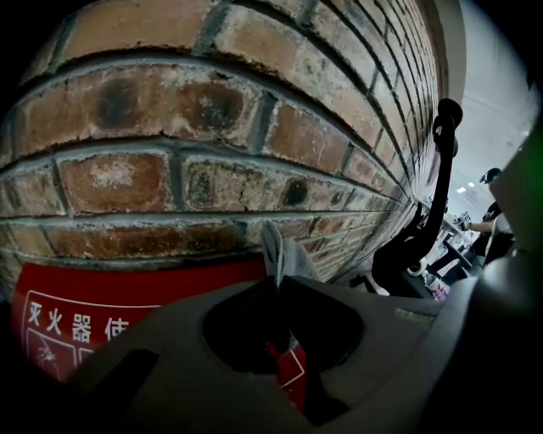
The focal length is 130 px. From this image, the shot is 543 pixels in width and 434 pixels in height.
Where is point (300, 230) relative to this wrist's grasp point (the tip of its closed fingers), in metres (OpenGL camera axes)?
(0.034, 0.029, -0.088)

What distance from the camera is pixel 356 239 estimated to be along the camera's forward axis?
0.431m

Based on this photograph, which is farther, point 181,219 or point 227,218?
point 227,218

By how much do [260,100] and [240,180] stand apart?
6.6cm

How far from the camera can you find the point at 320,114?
0.099m

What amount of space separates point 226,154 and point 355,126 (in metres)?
0.154

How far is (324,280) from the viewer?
61.7 cm

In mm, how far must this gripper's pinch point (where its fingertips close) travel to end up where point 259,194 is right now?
78

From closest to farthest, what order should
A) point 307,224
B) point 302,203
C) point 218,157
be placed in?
point 218,157 → point 302,203 → point 307,224

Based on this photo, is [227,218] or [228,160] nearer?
[228,160]

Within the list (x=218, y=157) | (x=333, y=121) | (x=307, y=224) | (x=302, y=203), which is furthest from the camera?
(x=307, y=224)

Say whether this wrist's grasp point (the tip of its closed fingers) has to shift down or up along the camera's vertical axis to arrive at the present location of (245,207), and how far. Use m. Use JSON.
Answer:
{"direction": "up", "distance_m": 0.061}

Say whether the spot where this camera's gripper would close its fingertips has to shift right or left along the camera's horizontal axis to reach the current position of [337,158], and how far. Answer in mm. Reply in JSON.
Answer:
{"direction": "right", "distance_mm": 70}

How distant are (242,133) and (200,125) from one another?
3.0cm

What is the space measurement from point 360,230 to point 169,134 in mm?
500

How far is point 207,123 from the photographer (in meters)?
0.070

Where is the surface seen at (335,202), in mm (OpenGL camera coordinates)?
(101, 20, -200)

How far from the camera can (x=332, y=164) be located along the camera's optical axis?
0.479 feet

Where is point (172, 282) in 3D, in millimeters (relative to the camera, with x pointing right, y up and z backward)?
(-86, -58, -84)

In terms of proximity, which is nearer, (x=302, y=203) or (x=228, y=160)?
(x=228, y=160)

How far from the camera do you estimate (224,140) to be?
82 millimetres

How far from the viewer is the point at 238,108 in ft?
0.237

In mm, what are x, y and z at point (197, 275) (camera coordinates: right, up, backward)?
(-69, -56, -99)

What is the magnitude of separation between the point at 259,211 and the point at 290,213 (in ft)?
0.148

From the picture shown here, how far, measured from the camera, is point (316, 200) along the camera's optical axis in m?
0.171

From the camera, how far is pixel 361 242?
50.5cm
